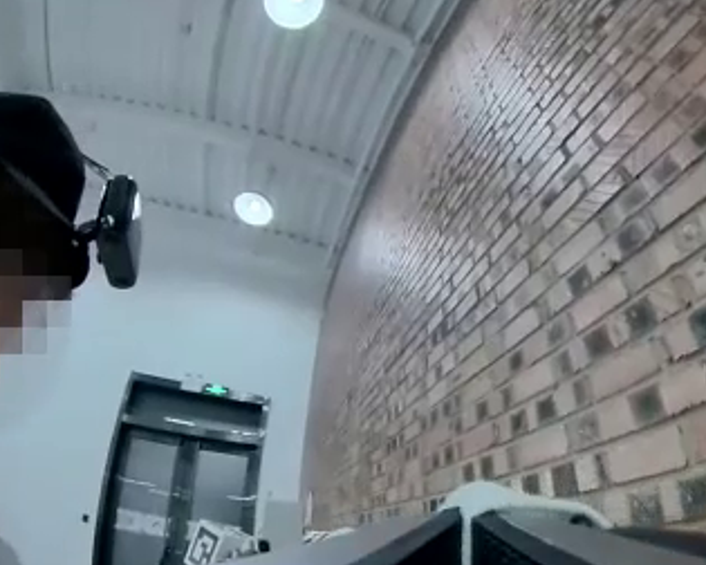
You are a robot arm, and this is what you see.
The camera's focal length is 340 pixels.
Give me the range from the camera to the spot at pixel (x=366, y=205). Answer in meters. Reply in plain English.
The spot at pixel (x=366, y=205) sits about 3.77 metres away.
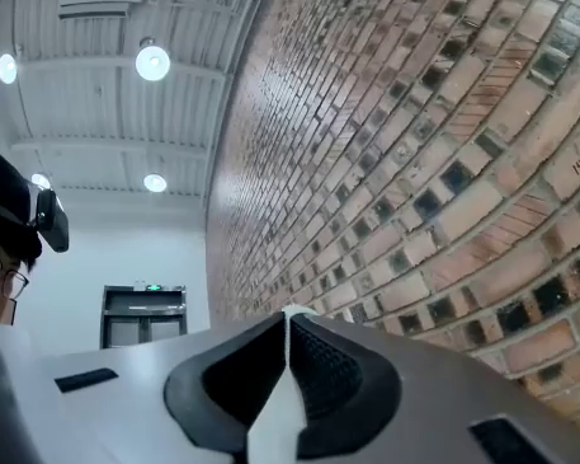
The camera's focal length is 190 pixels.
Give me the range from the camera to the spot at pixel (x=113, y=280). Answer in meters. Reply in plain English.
The spot at pixel (x=113, y=280) sits about 3.51 metres away.
